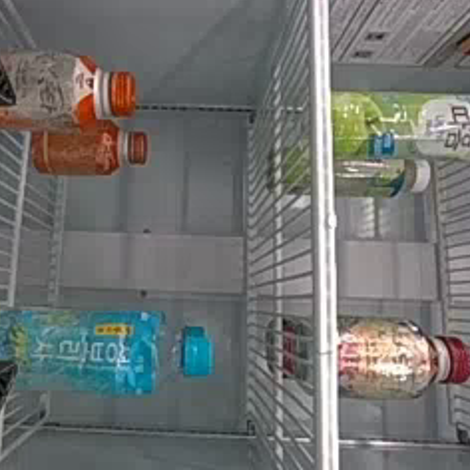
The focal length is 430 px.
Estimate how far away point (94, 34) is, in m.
0.48
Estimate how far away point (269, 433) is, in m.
0.50
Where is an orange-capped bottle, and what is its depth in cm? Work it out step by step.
Position in the image: (86, 154)
Edge pixels: (32, 160), (148, 140)
Apparent size = √((148 − 32)² + (160 − 140)²) = 118 px
True size ≈ 13.3 cm
Depth = focal length × true size / apparent size = 430 × 13.3 / 118 = 48.5 cm
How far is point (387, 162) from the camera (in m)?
0.48
